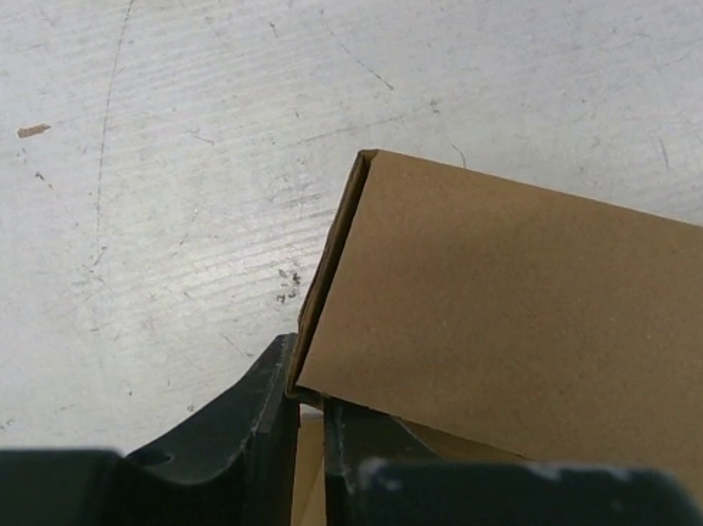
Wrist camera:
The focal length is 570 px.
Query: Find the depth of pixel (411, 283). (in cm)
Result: Depth: 11.0 cm.
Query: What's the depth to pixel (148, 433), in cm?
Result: 19.8 cm or so.
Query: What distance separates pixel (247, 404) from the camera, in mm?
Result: Approximately 96 mm.
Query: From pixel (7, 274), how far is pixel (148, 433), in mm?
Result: 79 mm
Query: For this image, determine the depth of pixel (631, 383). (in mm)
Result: Pixel (631, 383) sits about 100 mm away.
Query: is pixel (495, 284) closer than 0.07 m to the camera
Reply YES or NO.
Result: NO
